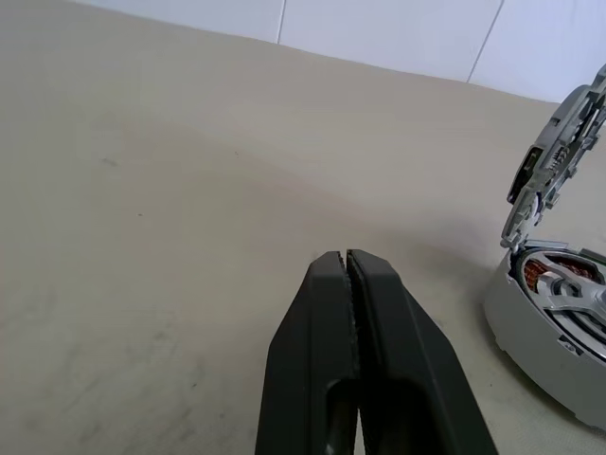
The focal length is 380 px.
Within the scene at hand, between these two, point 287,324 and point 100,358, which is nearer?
point 287,324

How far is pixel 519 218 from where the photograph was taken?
144 mm

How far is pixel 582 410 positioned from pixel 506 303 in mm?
44

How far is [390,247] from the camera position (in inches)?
7.85

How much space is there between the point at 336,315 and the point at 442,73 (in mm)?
720

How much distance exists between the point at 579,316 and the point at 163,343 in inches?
6.40

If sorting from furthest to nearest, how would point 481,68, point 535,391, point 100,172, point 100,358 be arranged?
point 481,68 → point 100,172 → point 535,391 → point 100,358

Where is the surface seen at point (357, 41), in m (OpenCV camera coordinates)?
(0.090, -0.320, 0.607)

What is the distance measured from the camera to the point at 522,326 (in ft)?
0.480

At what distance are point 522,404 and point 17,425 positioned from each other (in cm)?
16.8

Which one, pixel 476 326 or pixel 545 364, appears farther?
pixel 476 326

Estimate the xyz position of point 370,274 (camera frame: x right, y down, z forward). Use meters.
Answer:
(0.014, 0.009, 0.077)

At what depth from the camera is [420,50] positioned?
2.092 feet

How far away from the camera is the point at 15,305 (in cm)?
12.4

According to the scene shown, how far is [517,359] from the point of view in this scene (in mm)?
147

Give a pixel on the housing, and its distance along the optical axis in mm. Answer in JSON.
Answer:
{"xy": [554, 322], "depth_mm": 140}

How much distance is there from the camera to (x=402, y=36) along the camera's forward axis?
2.031ft

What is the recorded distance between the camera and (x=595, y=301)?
15.2 cm
